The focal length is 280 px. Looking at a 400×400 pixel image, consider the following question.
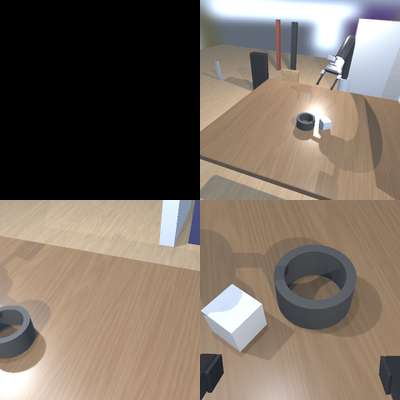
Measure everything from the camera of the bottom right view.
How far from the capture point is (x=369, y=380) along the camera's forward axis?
0.308 m

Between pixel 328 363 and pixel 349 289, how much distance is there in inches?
3.52

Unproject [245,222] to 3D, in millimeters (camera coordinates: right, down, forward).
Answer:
(-88, -127, 460)

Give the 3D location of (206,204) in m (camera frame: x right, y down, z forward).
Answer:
(-0.159, -0.164, 0.487)

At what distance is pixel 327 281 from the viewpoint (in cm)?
38.8

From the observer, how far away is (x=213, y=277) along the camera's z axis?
0.396 m

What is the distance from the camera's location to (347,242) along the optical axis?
43.2cm

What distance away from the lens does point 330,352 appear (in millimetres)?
328

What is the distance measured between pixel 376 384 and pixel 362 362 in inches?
1.15

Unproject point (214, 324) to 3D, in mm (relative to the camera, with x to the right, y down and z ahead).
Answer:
(-93, 27, 312)

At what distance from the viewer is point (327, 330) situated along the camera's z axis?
34.5 centimetres

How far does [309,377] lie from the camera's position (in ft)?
1.024

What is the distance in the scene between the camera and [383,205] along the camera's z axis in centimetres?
48.4

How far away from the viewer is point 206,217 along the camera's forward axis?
18.41 inches

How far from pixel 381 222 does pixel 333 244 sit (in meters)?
0.102
